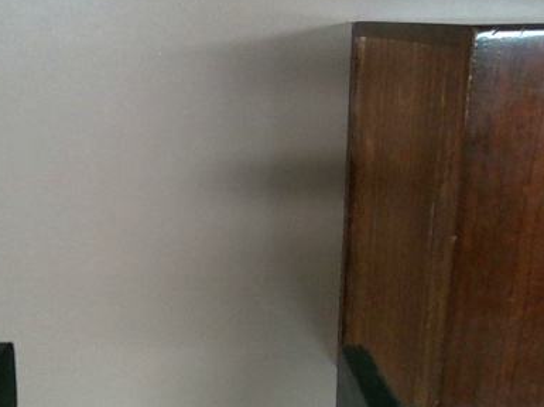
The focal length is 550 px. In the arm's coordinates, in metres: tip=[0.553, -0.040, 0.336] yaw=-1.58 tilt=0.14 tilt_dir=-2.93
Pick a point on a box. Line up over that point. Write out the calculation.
Box: pixel (516, 248)
Where the gripper would land: (187, 150)
Error right in the image ≈ 0.184 m
Error up in the image ≈ -0.017 m
Image right, in the arm's axes = (cos(yaw), sin(yaw)) = (cos(-1.58), sin(-1.58)) = (-0.009, -1.000)
Image up, in the arm's axes = (-sin(yaw), cos(yaw)) = (1.000, -0.009)
Move = error right × image right + error up × image up = 0.184 × (-0.009, -1.000) + (-0.017) × (1.000, -0.009) = (-0.019, -0.184) m
Target = tip + move = (0.553, -0.040) + (-0.019, -0.184) = (0.534, -0.224) m
Length of the move = √((-0.019)² + (-0.184)²) = 0.185 m
Already lined up (within 0.02 m)? 0.185 ≥ 0.02, so no
